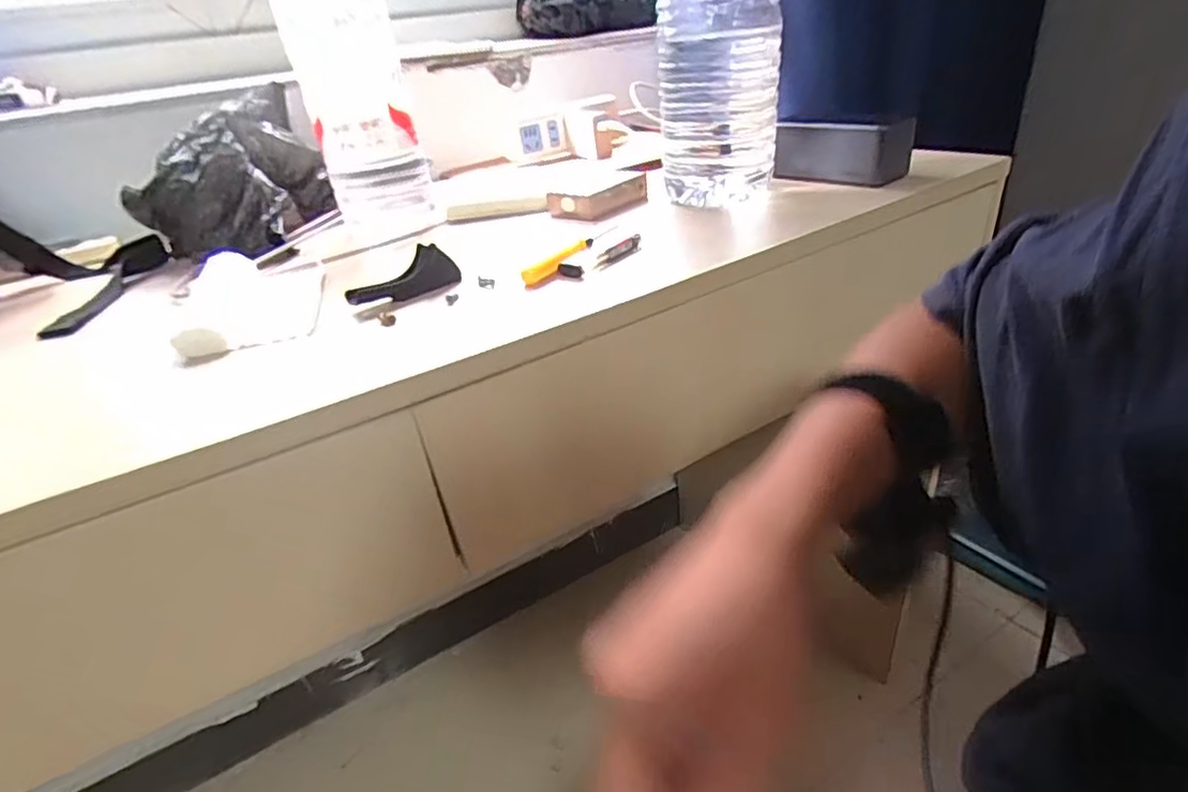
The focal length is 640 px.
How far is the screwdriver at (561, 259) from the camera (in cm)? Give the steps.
Edges: (521, 280), (594, 242)
Real size across the view ≈ 6.4 cm
Size in pixels = √((594 - 521)² + (280 - 242)²) = 82 px
Depth = focal length · real size / size in pixels = 640 · 6.4 / 82 = 50.0 cm
